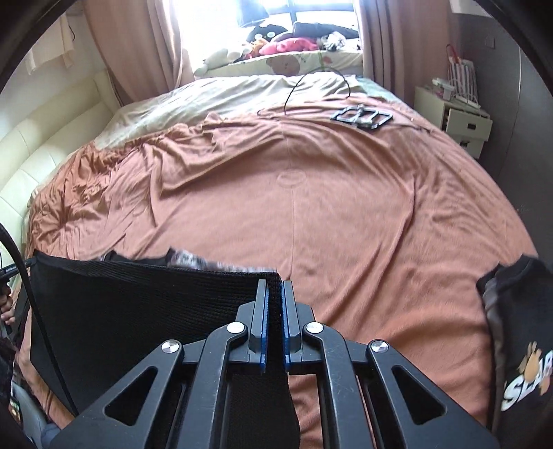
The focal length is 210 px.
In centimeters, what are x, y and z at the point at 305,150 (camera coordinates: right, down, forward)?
(5.6, -14.2, 36.7)

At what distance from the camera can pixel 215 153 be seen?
1.472ft

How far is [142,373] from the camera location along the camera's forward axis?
0.050 metres

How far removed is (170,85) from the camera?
41.95 inches

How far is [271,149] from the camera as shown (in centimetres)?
39.4

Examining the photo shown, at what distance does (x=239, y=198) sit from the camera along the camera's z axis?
1.081 feet

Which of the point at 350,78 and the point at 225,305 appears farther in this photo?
the point at 350,78

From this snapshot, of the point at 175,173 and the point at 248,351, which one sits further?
the point at 175,173

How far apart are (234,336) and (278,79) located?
1.106m

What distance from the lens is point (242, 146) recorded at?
425mm

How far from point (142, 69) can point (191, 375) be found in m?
1.670

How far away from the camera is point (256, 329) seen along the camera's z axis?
79 millimetres

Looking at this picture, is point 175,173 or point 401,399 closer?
point 401,399

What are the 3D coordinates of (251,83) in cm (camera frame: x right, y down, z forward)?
(-10.3, -69.7, 86.7)

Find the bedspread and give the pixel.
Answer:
(345, 207)

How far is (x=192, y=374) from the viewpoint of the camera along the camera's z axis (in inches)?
2.48

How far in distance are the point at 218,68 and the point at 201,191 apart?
3.983ft

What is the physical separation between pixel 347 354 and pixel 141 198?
0.537 metres
